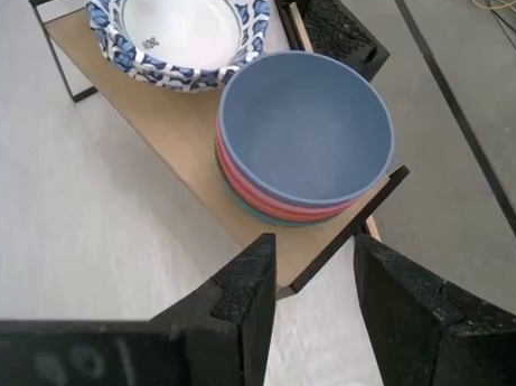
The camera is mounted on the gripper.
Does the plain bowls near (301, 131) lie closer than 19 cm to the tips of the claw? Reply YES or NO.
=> NO.
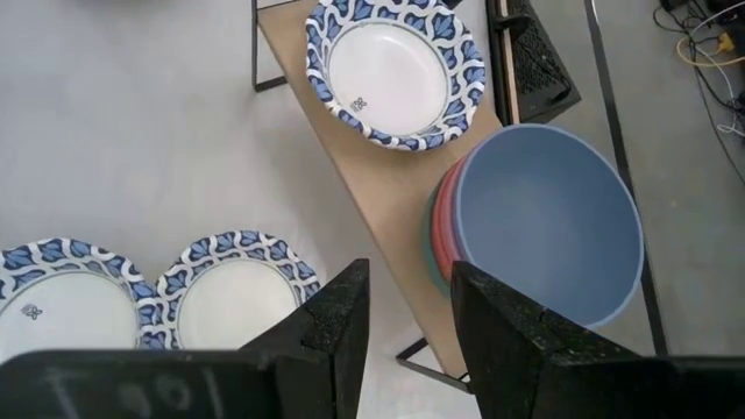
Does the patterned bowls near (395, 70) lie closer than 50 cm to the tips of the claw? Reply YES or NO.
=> YES.
